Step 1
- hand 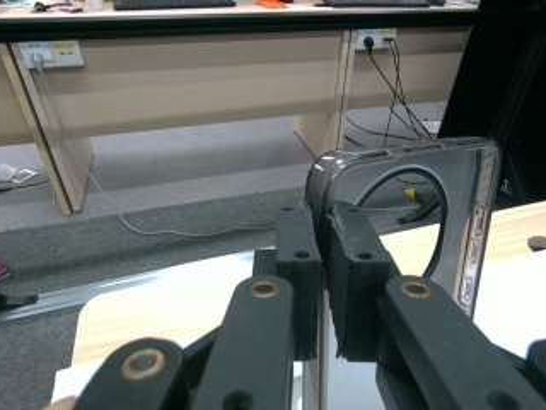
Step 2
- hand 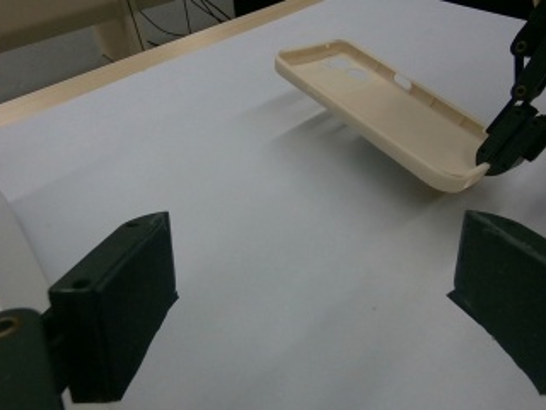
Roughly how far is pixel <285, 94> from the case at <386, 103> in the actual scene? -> 12 cm
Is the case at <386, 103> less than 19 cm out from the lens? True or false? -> false
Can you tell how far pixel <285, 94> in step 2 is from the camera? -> 36 cm
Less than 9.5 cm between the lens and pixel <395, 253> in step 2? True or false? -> false
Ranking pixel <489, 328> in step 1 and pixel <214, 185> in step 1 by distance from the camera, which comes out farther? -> pixel <214, 185> in step 1
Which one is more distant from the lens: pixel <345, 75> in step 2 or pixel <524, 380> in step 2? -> pixel <345, 75> in step 2
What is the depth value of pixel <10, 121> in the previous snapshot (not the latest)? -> 133 cm
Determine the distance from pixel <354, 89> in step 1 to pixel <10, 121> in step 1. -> 134 cm
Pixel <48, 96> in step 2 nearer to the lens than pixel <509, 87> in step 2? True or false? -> false
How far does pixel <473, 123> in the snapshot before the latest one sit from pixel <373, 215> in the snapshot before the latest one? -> 53 cm
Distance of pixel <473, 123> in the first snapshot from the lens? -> 141 cm
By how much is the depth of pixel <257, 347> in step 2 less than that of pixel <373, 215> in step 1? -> 138 cm
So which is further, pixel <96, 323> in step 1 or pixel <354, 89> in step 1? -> pixel <354, 89> in step 1
